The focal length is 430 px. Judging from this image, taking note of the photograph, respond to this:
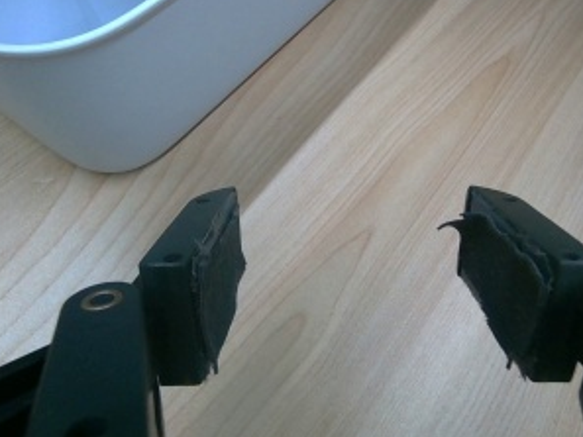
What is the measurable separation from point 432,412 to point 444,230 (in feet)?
0.258

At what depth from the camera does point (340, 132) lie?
0.211 m

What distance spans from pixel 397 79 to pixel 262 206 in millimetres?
105

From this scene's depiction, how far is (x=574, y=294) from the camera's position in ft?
0.232

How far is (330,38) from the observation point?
9.25 inches

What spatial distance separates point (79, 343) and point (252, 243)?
4.79 inches

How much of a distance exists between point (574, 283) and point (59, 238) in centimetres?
18.2

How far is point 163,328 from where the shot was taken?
7.8cm

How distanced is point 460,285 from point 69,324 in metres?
0.158

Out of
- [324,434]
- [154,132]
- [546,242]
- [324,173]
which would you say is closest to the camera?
[546,242]

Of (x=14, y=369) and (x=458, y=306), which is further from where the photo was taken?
(x=458, y=306)

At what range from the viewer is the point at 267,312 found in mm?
174

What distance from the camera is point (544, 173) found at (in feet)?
0.684

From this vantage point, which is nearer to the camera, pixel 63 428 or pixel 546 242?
pixel 63 428

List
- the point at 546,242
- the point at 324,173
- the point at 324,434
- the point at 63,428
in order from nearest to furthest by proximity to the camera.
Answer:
the point at 63,428 < the point at 546,242 < the point at 324,434 < the point at 324,173

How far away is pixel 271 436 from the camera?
156 mm

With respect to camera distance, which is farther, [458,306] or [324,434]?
[458,306]

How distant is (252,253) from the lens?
183mm

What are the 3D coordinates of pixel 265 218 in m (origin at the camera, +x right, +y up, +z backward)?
(-0.011, 0.000, -0.190)

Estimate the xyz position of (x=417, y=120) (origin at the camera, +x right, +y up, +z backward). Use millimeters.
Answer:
(65, 51, -216)

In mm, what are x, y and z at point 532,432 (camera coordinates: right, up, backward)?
(96, -85, -160)

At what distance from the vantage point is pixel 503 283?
86 mm

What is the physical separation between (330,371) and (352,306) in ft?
0.090
